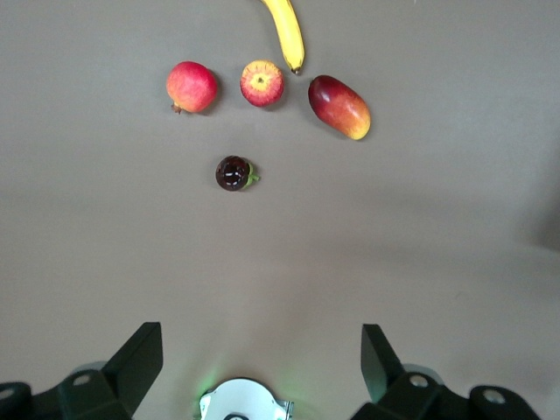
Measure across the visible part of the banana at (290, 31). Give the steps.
Physical size ≈ 3.6 cm
Edges: (278, 36), (299, 28)
Apparent size = sqrt((299 - 278)^2 + (36 - 28)^2) = 22 px
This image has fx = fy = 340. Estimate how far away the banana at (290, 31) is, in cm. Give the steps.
Depth = focal length * physical size / apparent size = 340 * 3.6 / 22 = 55.6 cm
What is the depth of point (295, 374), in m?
0.72
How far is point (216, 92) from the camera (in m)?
0.57
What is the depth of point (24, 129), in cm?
63.5
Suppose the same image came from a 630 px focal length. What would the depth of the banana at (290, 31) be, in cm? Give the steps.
Depth = focal length * physical size / apparent size = 630 * 3.6 / 22 = 103.1 cm
